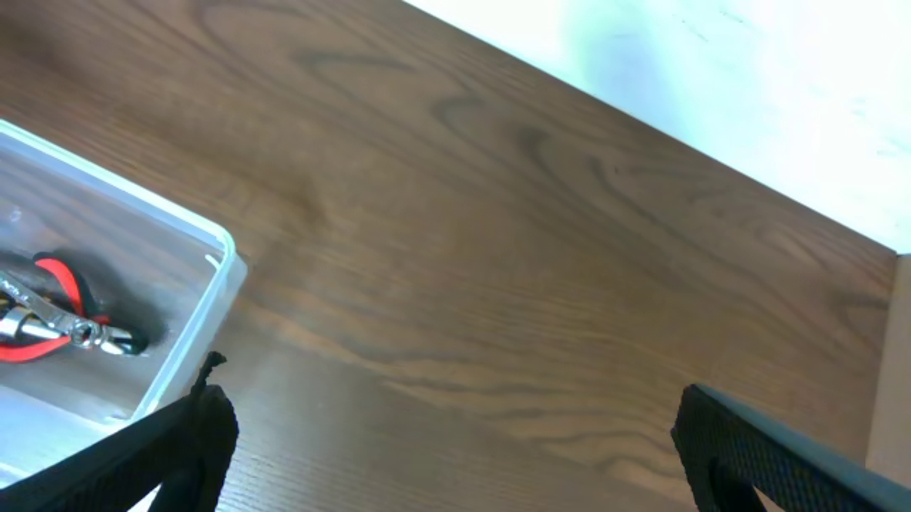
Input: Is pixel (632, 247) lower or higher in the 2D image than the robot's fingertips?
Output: In the 2D image, pixel (632, 247) appears higher than the robot's fingertips.
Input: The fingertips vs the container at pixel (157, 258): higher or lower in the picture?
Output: In the picture, the fingertips appear lower than the container at pixel (157, 258).
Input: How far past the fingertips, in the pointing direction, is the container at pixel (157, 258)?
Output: 10.8 in along the approach axis.
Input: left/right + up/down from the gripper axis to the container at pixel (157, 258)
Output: Move 9.8 in left and 3.6 in down.
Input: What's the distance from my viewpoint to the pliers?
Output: 13.4 in from the camera.
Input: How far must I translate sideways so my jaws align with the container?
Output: 9.8 in left.
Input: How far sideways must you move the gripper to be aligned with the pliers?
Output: 12.2 in left or so.
